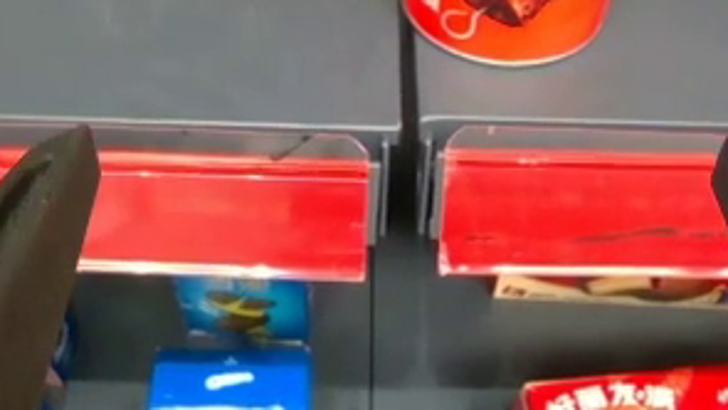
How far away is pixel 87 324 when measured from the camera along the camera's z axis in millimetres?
557

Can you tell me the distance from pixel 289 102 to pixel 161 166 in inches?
1.64

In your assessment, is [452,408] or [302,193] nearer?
[302,193]

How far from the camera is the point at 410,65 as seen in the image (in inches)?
10.05

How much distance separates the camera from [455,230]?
0.238 metres

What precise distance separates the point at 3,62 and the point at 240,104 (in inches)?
3.05

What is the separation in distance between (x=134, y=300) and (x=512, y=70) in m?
0.395

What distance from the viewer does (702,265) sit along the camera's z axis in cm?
24.1

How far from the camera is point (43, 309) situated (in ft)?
0.329

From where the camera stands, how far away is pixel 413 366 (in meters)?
0.546

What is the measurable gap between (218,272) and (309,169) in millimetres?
45

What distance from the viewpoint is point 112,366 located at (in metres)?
0.538

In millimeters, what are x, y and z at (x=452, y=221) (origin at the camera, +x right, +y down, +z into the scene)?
(25, 5, 237)

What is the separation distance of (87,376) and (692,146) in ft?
1.418

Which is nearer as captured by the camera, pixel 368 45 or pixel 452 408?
pixel 368 45

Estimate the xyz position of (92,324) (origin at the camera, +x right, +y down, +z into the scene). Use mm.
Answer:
(-187, 82, 554)

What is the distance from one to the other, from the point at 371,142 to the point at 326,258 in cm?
3.8

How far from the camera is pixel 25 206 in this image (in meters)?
0.100

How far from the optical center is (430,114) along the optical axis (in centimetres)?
23.1

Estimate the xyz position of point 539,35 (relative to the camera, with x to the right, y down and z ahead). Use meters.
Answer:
(0.050, -0.049, 0.233)

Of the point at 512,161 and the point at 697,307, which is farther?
the point at 697,307
